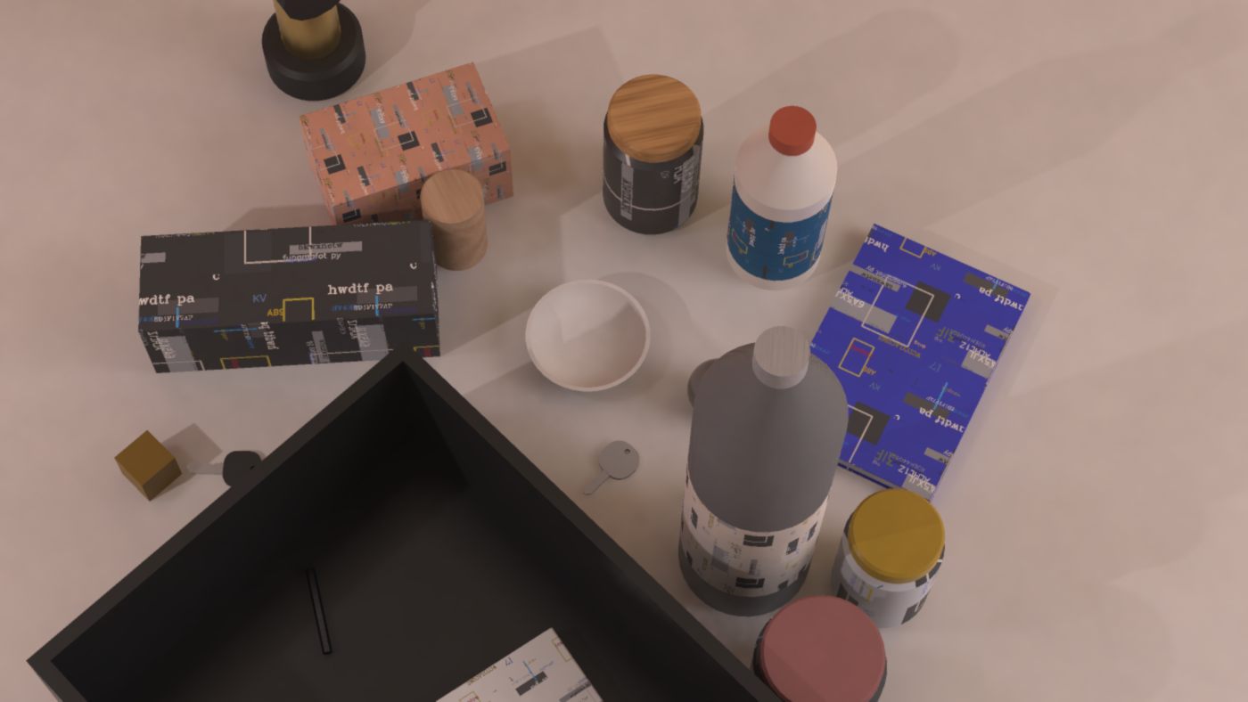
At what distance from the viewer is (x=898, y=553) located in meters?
1.32

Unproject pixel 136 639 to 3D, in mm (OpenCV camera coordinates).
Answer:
(-304, 180, 1336)

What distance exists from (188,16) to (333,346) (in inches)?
12.38

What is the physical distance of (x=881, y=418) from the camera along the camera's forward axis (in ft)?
4.77

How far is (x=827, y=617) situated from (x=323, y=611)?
1.097ft

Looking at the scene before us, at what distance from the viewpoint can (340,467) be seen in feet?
4.57

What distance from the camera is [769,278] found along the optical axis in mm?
1493

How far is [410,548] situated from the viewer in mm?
1419

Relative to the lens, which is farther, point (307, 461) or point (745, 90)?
point (745, 90)

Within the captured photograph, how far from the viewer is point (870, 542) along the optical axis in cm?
132.4

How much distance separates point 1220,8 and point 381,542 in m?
0.75

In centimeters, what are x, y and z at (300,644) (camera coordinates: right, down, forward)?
(-20.9, 19.0, 138.9)

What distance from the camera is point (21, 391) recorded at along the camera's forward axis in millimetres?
1467

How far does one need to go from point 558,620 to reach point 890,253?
354 mm

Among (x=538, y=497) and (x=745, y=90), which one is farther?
(x=745, y=90)

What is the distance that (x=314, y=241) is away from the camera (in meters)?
1.45

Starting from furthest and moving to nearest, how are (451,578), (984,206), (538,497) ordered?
(984,206)
(451,578)
(538,497)
